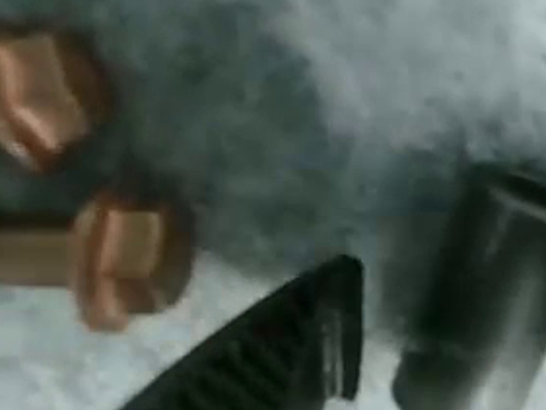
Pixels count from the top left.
[request] Measure the straight-line distance from the surface at (x=292, y=302) to the dark sleeve @ (x=496, y=241).
[reply] 26 millimetres.
[request] Measure the straight-line distance from the surface at (x=341, y=360) to the surface at (x=20, y=65).
[reply] 53 millimetres.
[request] Measure the straight-line distance from the surface at (x=500, y=37) to the surface at (x=271, y=28).
[reply] 29 millimetres.
[request] Measure the straight-line distance from the surface at (x=317, y=129) to the surface at (x=12, y=10).
[reply] 41 millimetres.
[request] In this picture, how far from the camera is the surface at (x=20, y=65)?
[reply] 110 millimetres.
[request] how far away is the surface at (x=500, y=37) from the camera in this shot
[reply] 107 millimetres.
[request] Determine whether the dark sleeve @ (x=496, y=241) is positioned at a distance of less than 50 millimetres from the camera. Write 1 for yes and 0 for no.
[reply] 0
[request] How far does the camera sit from the surface at (x=317, y=129)?
[reply] 116 millimetres.
